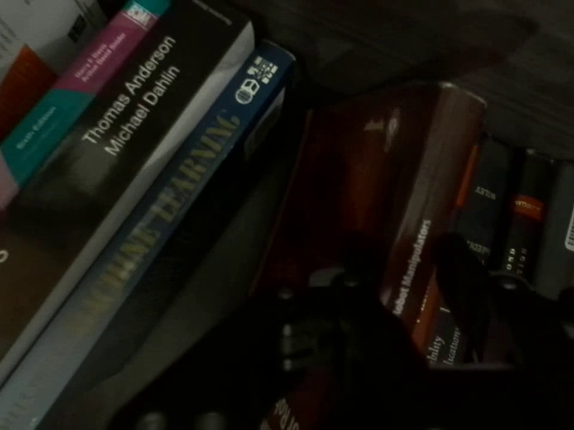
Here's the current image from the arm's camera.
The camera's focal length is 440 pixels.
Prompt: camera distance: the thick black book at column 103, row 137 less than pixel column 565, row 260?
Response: Yes.

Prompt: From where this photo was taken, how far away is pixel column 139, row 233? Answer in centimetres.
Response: 20.9 cm.

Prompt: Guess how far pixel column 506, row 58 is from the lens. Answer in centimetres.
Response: 18.6 cm.

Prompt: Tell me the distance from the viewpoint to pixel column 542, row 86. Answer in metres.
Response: 0.194 m.

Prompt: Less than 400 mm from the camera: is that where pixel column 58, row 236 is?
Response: Yes.

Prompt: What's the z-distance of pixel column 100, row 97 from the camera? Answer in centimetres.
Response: 20.2 cm.

